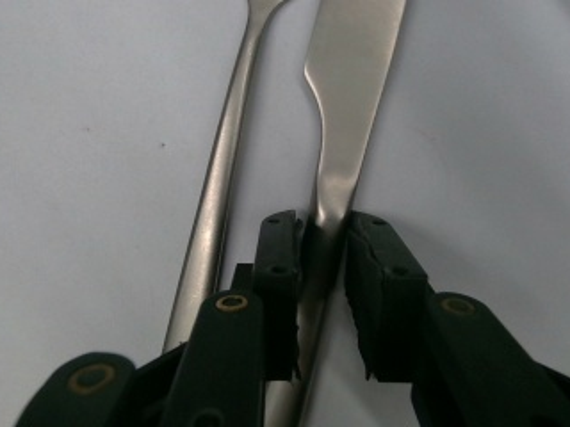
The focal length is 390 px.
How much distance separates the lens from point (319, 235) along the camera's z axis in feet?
0.296

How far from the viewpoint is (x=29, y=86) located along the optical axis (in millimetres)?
106

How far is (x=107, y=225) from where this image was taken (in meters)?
0.110

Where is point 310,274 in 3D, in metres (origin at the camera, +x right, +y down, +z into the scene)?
(0.006, 0.014, 0.091)

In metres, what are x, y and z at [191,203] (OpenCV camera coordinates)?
(-0.026, -0.003, 0.108)

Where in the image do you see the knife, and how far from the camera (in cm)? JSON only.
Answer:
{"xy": [346, 134], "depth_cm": 10.2}

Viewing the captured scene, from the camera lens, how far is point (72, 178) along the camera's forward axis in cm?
10.9

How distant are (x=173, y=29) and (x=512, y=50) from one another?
0.087 meters

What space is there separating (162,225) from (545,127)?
105mm

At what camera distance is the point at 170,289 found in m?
0.112

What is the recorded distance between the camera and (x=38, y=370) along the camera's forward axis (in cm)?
11.8

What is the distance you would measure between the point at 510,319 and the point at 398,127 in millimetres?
62

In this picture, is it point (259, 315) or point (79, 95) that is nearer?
point (259, 315)

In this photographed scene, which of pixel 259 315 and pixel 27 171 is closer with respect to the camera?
pixel 259 315

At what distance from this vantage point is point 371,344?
2.83 inches

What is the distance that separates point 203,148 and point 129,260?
0.039 metres

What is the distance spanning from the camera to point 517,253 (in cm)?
10.4
